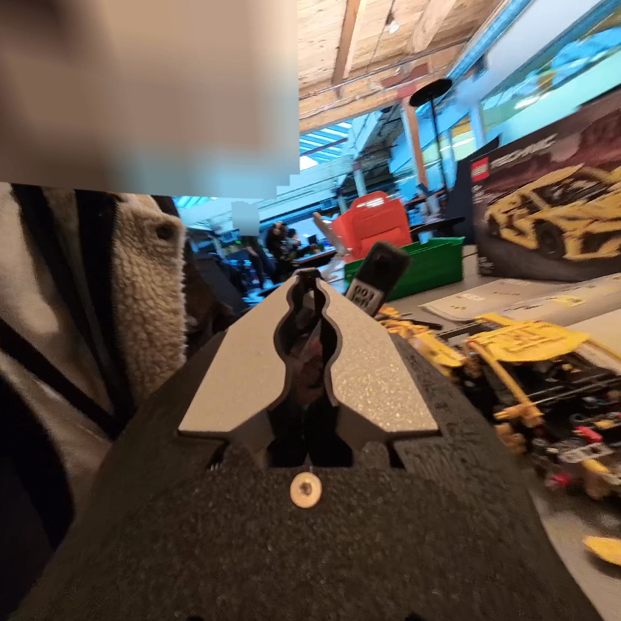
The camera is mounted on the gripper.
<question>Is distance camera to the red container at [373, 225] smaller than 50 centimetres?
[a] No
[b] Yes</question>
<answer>a</answer>
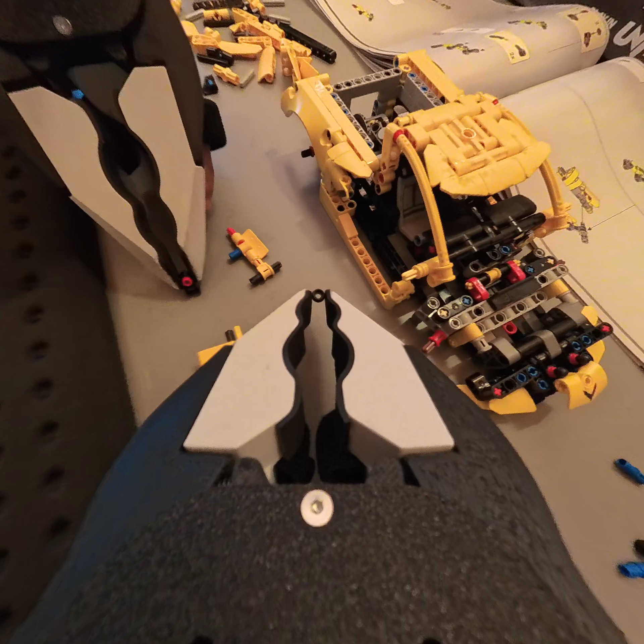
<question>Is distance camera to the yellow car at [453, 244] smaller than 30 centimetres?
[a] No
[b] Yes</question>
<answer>b</answer>
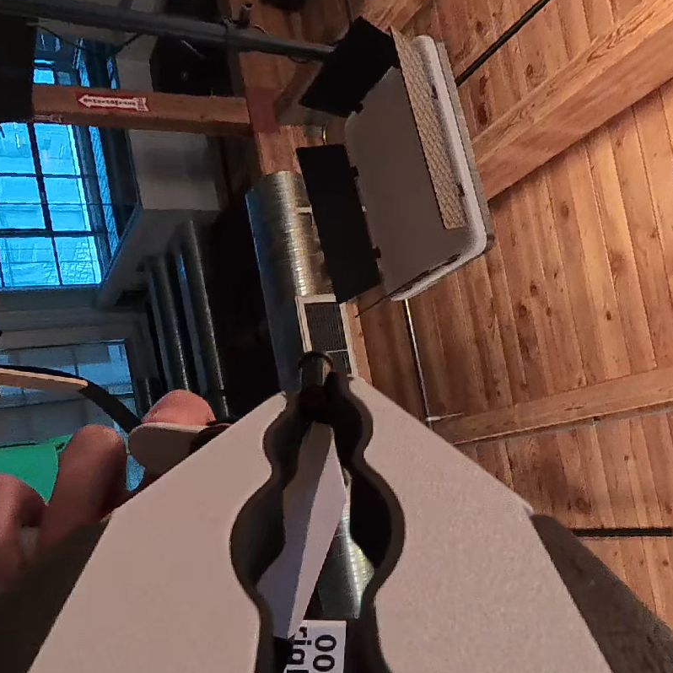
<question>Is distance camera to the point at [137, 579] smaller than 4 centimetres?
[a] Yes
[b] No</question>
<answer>b</answer>
